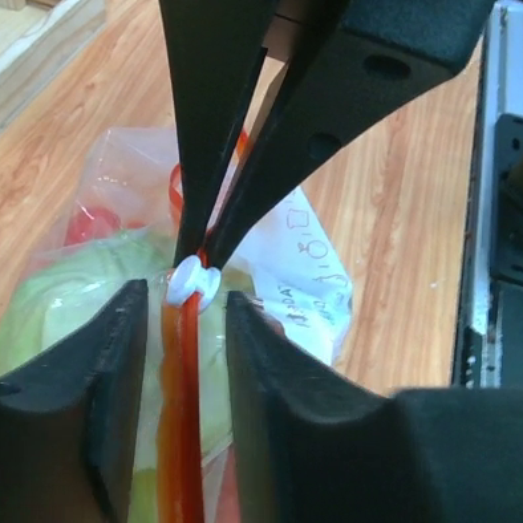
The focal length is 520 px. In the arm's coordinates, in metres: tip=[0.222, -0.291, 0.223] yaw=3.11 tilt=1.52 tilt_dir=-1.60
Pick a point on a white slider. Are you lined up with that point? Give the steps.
White slider: pixel (189, 280)
Where the gripper would land if lowered straight down: (185, 469)
Gap right in the picture: about 0.001 m
Gap up in the picture: about 0.003 m
Picture right, in the arm's axes = (cos(yaw), sin(yaw)) = (cos(3.11), sin(3.11)) = (-1.000, 0.032)
Picture up, in the arm's axes = (-sin(yaw), cos(yaw)) = (-0.032, -1.000)
Move = gap right * picture right + gap up * picture up = 0.001 * (-1.000, 0.032) + 0.003 * (-0.032, -1.000) = (-0.001, -0.003) m
Target = tip + move = (0.222, -0.291) + (-0.001, -0.003) = (0.221, -0.294) m
Distance to move = sqrt((-0.001)^2 + (-0.003)^2) = 0.003 m
Lined up (within 0.02 m)? 0.003 < 0.02, so yes
